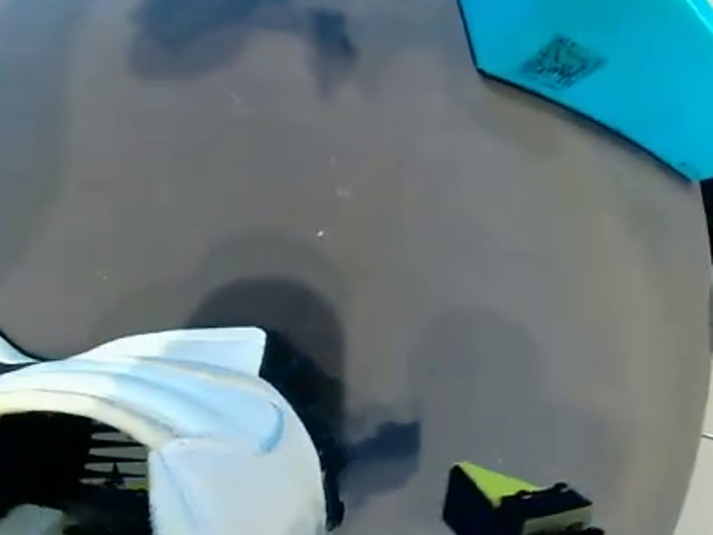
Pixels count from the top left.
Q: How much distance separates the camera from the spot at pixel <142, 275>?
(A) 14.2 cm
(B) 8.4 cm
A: A
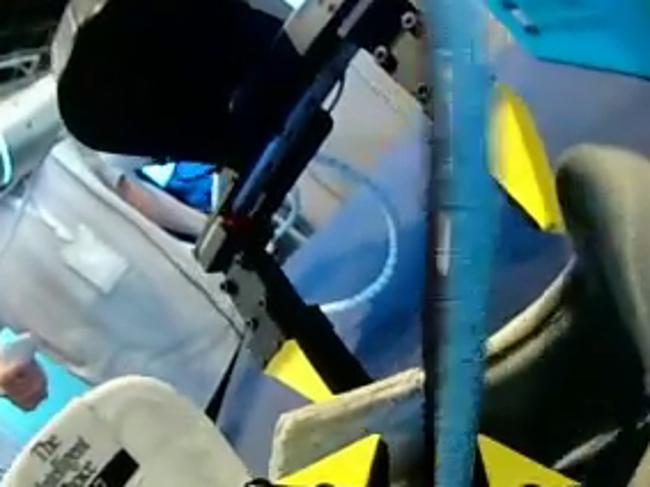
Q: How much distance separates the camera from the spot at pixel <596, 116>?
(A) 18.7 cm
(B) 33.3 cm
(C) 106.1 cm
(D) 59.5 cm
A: B
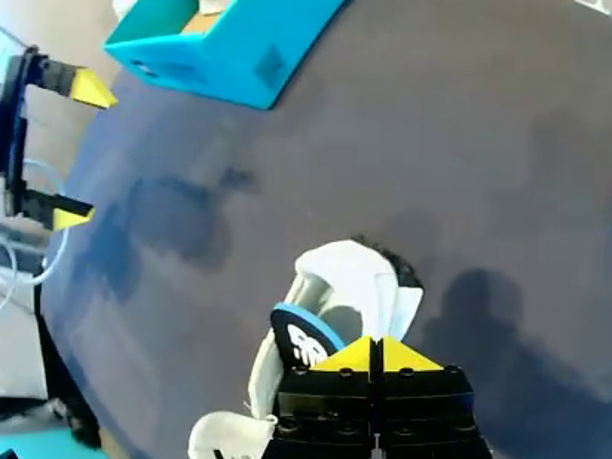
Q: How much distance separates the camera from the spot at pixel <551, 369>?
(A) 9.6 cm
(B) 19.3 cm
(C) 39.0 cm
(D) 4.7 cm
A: B
